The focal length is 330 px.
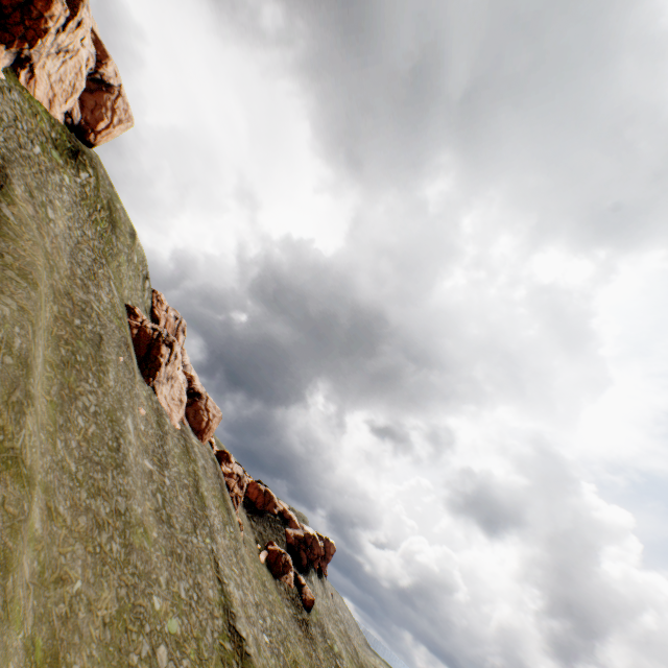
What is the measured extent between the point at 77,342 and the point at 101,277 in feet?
50.8

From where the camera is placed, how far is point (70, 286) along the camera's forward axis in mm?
32375

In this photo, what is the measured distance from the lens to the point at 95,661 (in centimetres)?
1806

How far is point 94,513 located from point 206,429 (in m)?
33.0

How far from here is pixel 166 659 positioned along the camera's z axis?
2348cm

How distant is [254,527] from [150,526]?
40815mm

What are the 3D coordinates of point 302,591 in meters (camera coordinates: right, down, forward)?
(-5.76, 46.53, 60.41)

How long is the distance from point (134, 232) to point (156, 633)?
54839mm

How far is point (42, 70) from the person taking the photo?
36.5m

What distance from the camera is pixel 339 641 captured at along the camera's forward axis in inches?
2571

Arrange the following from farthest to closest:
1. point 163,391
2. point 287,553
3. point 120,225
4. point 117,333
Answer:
point 287,553 → point 120,225 → point 163,391 → point 117,333

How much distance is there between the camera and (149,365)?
148 ft

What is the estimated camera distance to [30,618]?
14586mm

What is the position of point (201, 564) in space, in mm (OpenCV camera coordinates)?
(-13638, 23773, 34500)

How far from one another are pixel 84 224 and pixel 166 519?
1394 inches

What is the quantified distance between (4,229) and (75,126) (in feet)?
114

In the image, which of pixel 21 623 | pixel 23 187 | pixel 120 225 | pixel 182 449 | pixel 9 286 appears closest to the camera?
pixel 21 623

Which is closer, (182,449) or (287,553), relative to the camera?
(182,449)

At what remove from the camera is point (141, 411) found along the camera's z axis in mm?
38031

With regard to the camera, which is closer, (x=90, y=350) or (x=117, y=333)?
(x=90, y=350)

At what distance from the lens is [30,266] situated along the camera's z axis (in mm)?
20656

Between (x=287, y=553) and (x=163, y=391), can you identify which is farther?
(x=287, y=553)

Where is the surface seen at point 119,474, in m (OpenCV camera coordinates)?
(-17.41, 11.39, 27.11)
